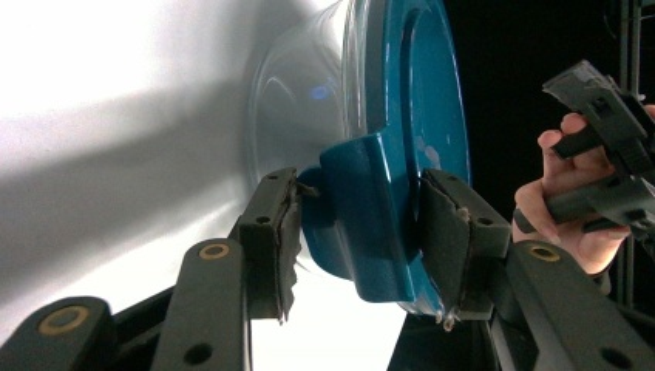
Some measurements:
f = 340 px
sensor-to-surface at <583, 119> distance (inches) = 9
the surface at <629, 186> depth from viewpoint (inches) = 8
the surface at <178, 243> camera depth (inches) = 4
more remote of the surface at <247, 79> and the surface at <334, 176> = surface at <247, 79>
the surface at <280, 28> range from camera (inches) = 7
